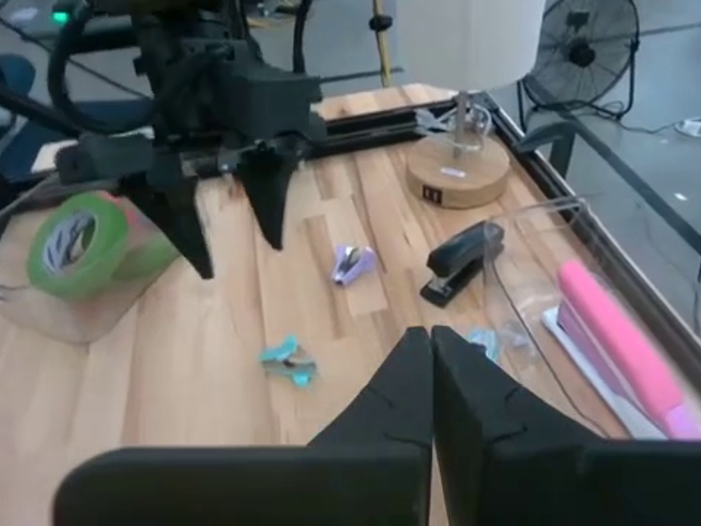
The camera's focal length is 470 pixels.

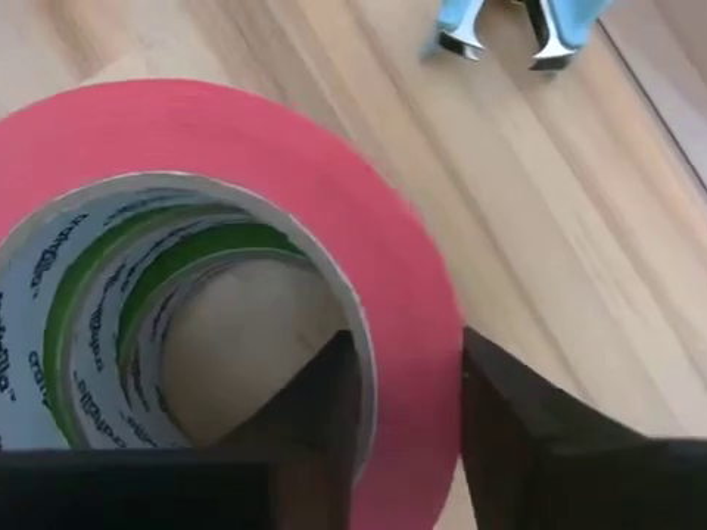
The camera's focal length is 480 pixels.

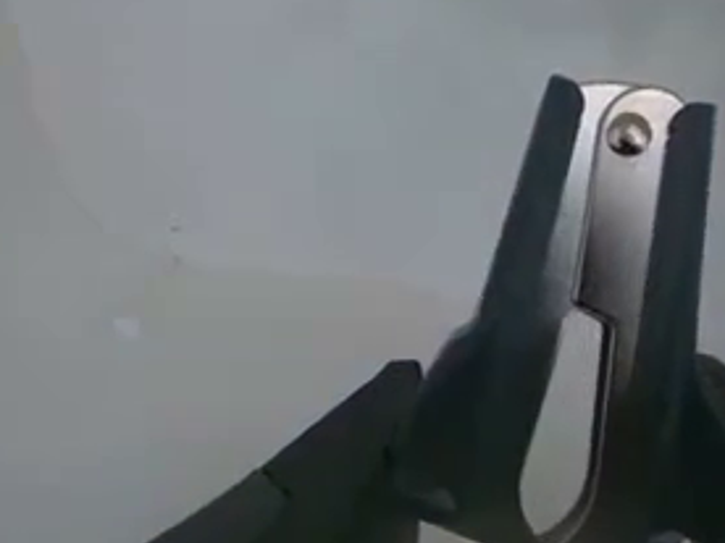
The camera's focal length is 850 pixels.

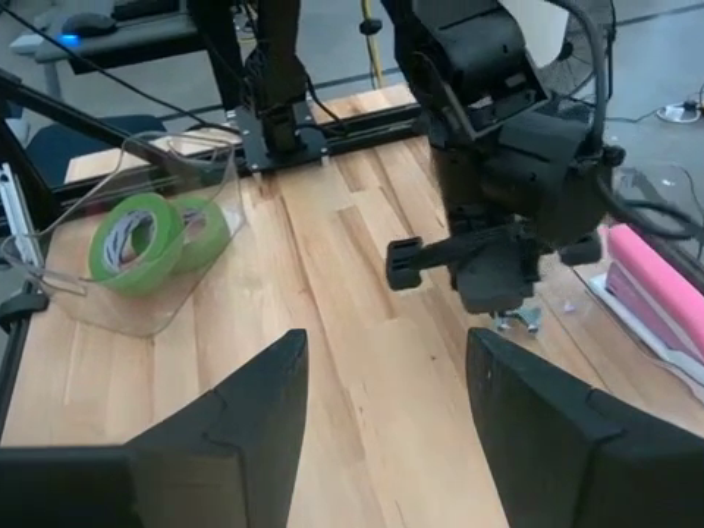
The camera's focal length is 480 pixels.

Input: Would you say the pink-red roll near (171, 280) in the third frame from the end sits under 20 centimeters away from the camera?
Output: Yes.
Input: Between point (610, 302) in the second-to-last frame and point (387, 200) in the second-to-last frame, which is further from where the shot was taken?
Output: Point (387, 200) in the second-to-last frame.
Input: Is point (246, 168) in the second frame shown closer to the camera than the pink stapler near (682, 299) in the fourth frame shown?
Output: Yes.
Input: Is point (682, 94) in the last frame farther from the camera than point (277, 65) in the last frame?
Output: Yes.
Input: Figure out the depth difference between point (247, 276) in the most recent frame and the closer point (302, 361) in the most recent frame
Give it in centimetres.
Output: 49.4 centimeters.
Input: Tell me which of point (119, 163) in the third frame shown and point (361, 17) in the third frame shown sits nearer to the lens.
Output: Point (361, 17) in the third frame shown.
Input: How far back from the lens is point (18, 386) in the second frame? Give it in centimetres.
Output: 10.5 centimeters.
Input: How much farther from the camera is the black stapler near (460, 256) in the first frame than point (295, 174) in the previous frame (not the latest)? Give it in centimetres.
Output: 33.2 centimeters.
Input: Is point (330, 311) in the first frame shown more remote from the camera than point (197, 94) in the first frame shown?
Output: Yes.
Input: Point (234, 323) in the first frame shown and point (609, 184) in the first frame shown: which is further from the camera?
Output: Point (609, 184) in the first frame shown.
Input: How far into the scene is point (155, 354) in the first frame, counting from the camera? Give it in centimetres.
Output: 50.8 centimeters.
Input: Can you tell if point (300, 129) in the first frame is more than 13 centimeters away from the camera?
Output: Yes.
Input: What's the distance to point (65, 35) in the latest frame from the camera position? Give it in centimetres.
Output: 107.8 centimeters.
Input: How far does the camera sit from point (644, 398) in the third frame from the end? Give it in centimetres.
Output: 17.3 centimeters.
